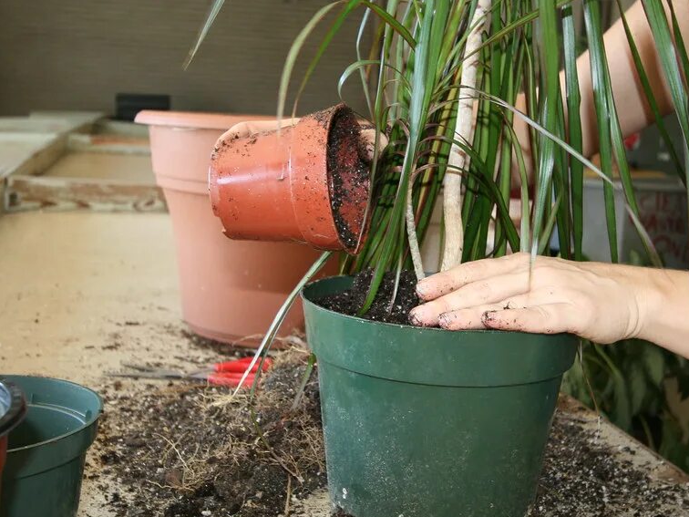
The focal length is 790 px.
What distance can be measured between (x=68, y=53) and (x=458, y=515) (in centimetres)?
966

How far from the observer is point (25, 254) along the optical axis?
1.87 m

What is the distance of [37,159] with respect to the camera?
118 inches

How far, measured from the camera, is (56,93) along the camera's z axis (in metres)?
9.38

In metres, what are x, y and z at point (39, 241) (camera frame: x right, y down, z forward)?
(-0.77, -0.04, 2.01)

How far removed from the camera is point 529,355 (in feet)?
2.20

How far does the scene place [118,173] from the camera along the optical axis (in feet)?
10.8

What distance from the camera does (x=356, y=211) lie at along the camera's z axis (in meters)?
0.78

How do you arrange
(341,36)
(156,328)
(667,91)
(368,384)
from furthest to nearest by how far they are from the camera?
(341,36)
(156,328)
(667,91)
(368,384)

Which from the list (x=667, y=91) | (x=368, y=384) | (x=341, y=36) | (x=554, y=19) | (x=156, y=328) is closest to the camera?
(x=554, y=19)

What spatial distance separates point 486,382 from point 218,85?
31.6ft

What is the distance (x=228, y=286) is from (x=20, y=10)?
9077 millimetres

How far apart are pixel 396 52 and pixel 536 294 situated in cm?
32

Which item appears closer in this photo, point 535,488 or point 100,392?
point 535,488

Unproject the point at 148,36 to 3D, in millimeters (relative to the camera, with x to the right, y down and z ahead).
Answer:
(-2354, -2668, 9497)

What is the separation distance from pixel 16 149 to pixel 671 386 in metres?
2.59

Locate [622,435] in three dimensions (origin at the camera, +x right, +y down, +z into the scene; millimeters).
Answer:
(374, 238, 1057)

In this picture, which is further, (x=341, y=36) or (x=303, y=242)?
(x=341, y=36)

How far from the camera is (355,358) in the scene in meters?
0.69

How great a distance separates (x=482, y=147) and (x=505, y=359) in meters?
0.26

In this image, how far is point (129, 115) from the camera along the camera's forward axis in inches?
336

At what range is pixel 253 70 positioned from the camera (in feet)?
32.3

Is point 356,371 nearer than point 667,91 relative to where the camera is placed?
Yes
